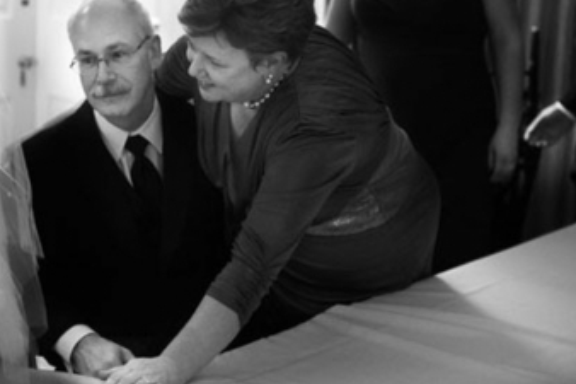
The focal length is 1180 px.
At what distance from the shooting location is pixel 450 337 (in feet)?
6.93

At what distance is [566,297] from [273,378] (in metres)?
0.80

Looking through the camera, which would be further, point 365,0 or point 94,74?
point 365,0

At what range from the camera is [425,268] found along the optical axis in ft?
8.32

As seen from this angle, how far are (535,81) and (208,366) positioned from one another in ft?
9.62

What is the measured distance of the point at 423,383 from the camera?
188 centimetres

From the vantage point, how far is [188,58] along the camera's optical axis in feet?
7.68

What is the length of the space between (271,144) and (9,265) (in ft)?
1.67

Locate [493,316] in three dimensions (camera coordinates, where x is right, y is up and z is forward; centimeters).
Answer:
(38, -23, 225)

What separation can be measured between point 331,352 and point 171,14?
3644mm

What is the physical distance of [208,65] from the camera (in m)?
2.03

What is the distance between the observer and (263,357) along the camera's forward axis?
77.3 inches

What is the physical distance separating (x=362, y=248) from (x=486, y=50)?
2083mm

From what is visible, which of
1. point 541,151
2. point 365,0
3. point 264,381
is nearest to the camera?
point 264,381

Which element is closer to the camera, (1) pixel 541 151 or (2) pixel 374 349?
(2) pixel 374 349

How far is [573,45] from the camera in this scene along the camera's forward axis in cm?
462

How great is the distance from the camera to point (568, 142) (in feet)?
15.2

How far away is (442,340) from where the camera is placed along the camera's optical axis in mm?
2092

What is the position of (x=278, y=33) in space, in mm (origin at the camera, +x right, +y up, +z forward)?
(-16, 269, 2006)

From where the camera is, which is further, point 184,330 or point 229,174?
point 229,174

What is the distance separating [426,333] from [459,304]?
0.21 metres

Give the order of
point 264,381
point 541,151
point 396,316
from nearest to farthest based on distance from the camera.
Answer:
1. point 264,381
2. point 396,316
3. point 541,151

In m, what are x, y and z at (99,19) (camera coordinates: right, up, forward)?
(-0.34, 0.32, 2.13)
